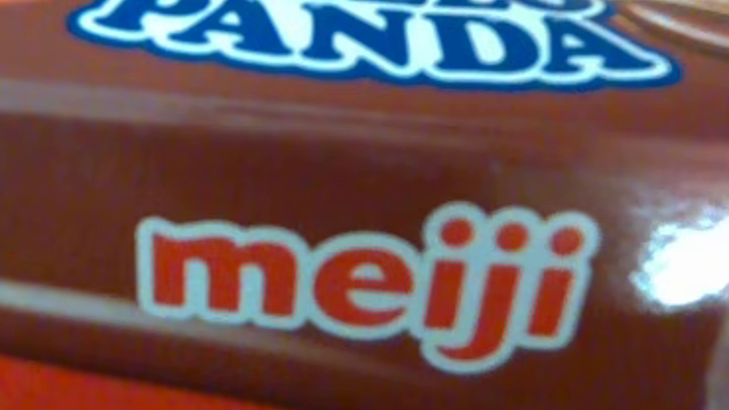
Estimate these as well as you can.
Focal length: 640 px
Operator: Camera distance of the box at pixel (312, 205)? A rough figure will do.
Robot: 4 centimetres
Operator: Is the point at (66, 245) less than 2 centimetres out from the lens? True or false?
Robot: false
Operator: How far into the scene is the point at (613, 310), counting from the camera? A rough figure will do.
Robot: 4 centimetres
